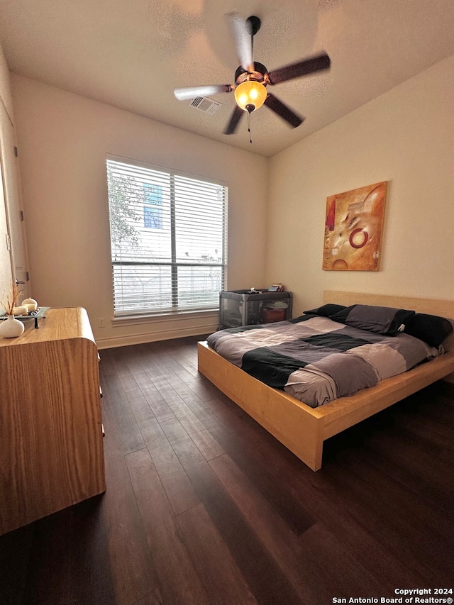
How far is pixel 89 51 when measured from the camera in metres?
2.12

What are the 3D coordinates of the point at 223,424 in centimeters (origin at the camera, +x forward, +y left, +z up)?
(163, 2, -84)

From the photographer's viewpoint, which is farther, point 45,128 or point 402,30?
point 45,128

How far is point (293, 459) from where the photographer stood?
1338 millimetres

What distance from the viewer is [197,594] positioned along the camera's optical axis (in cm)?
77

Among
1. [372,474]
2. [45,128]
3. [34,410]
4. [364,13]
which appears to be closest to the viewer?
[34,410]

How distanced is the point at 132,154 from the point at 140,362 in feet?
8.68

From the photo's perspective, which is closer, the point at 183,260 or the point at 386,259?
the point at 386,259

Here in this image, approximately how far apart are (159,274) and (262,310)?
165 cm

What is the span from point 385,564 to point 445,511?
449 millimetres

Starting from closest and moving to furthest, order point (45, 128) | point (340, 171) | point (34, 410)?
1. point (34, 410)
2. point (45, 128)
3. point (340, 171)

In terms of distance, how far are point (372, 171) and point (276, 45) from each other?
163 cm

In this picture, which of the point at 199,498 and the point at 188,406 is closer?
the point at 199,498

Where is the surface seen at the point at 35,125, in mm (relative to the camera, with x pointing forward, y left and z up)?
(2547, 2073, 1916)

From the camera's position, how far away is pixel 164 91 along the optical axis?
2576 mm

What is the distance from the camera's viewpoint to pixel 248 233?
419cm

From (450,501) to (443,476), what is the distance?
0.56 feet

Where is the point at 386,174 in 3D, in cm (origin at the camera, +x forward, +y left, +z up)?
(265, -179, 144)

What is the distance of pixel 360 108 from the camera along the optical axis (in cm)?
280

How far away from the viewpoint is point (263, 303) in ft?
12.0

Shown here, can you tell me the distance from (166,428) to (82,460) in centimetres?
60

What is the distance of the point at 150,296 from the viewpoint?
344 cm

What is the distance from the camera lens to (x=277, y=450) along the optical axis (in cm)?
140
